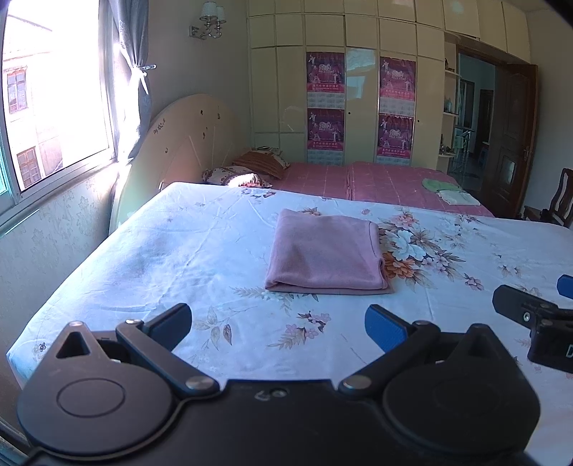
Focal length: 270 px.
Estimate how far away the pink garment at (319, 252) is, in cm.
57.9
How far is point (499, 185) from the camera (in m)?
2.635
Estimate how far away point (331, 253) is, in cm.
56.5
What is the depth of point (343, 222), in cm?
67.8
